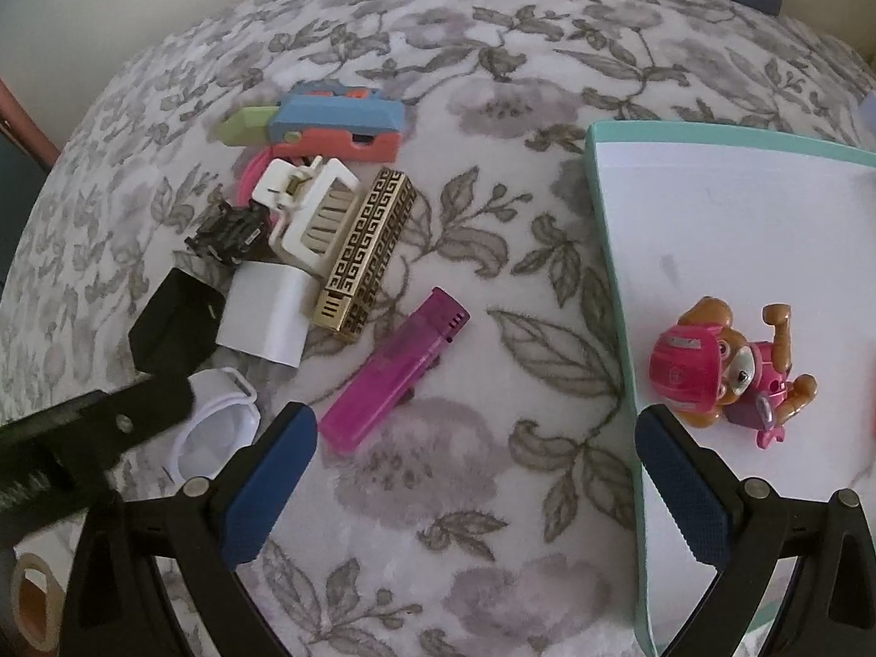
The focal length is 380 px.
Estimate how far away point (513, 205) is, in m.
0.18
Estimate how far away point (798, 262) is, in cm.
15.1
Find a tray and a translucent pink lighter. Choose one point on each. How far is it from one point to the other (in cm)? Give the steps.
Tray: pixel (752, 217), depth ≈ 16.3 cm
Translucent pink lighter: pixel (388, 375), depth ≈ 15.0 cm
Difference across the image ≈ 19.8 cm
Depth difference = 16.3 - 15.0 = 1.3 cm
Total distance = sqrt(difference across the image^2 + depth difference^2) = sqrt(19.8^2 + 1.3^2) = 19.8 cm
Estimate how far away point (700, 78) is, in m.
0.21
